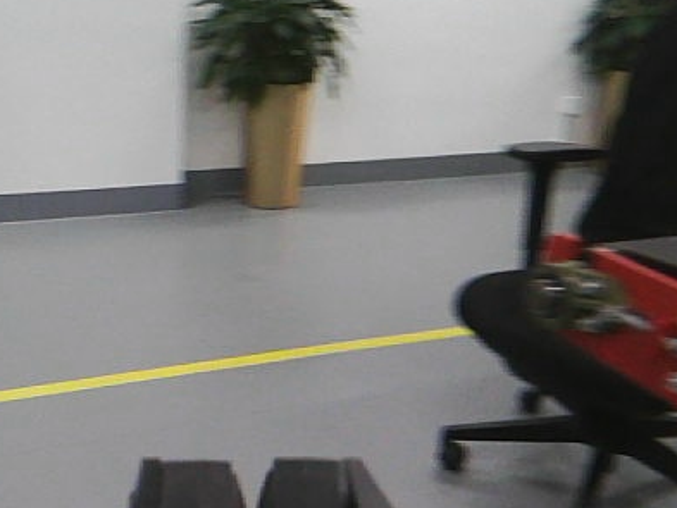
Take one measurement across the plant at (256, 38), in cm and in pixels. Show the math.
Actual size: about 60.6 cm
Edge pixels: (191, 35), (339, 42)
Size in the image = sqrt((339 - 191)^2 + (42 - 35)^2) = 148 px
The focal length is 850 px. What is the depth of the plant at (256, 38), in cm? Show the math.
Distance from the camera = focal length * actual size / size in the image = 850 * 60.6 / 148 = 348.0 cm
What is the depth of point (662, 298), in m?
0.74
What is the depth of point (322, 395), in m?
2.09
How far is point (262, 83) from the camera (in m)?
3.44
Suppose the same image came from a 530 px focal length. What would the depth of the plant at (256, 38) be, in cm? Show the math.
Distance from the camera = focal length * actual size / size in the image = 530 * 60.6 / 148 = 217.0 cm
